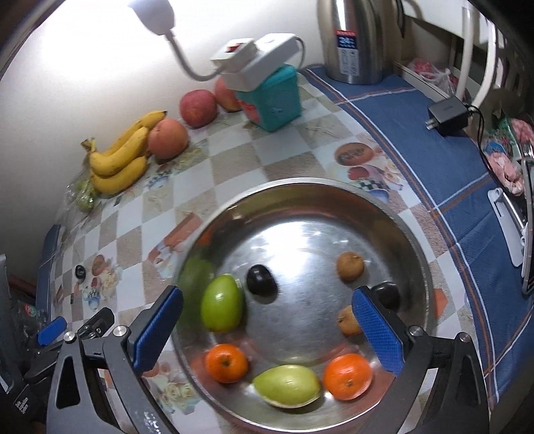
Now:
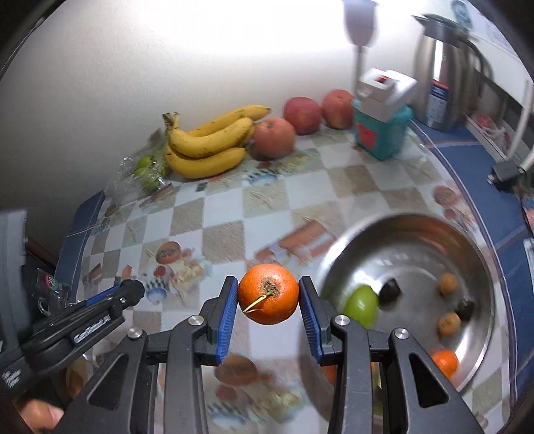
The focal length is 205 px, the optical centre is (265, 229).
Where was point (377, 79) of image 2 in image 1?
[227, 50]
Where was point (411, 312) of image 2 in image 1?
[297, 304]
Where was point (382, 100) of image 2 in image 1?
[238, 69]
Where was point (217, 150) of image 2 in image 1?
[123, 164]
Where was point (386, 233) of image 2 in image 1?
[255, 213]
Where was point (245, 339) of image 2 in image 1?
hidden
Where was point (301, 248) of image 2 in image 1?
[180, 244]
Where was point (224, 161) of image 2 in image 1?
[130, 172]
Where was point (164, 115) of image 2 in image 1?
[82, 143]
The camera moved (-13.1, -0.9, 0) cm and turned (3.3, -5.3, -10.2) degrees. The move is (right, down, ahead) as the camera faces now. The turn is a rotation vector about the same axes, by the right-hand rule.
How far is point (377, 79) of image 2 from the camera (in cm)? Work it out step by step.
Same point in image 1: (227, 50)
Lens distortion: too large to triangulate
Depth ≈ 17.5 cm
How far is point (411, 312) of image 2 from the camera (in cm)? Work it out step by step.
Same point in image 1: (297, 304)
Lens distortion: too large to triangulate
Depth ≈ 17.3 cm
